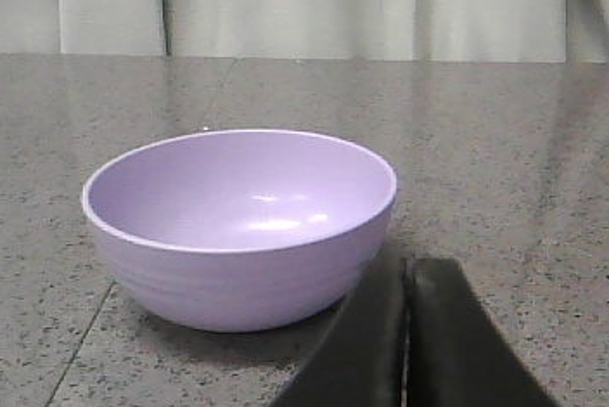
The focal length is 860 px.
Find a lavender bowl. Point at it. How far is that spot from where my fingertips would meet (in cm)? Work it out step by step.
Where the fingertips would meet: at (413, 323), depth ≈ 12.0 cm
Lavender bowl: at (236, 229), depth ≈ 42.9 cm
Forward = object depth - fingertip depth = 42.9 - 12.0 = 30.9 cm
Right of the fingertips ≈ -8.7 cm
Down from the fingertips ≈ 3.1 cm
Distance = √(forward² + right² + down²) = √(30.9² + (-8.7)² + 3.1²) = 32.3 cm
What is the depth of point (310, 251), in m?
0.329
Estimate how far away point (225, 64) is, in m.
0.795
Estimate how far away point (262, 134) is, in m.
0.441
